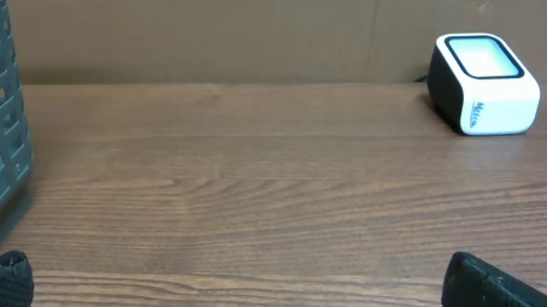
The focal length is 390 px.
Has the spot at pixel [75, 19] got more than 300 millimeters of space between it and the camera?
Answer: yes
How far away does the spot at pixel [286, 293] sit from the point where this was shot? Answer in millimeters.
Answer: about 293 millimeters
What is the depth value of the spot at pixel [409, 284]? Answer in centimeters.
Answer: about 30.5 centimeters
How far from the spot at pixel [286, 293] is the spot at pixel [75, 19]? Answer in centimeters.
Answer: about 51.5 centimeters
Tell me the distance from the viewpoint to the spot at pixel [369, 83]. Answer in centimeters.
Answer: about 61.8 centimeters
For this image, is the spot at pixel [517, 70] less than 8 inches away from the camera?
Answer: no
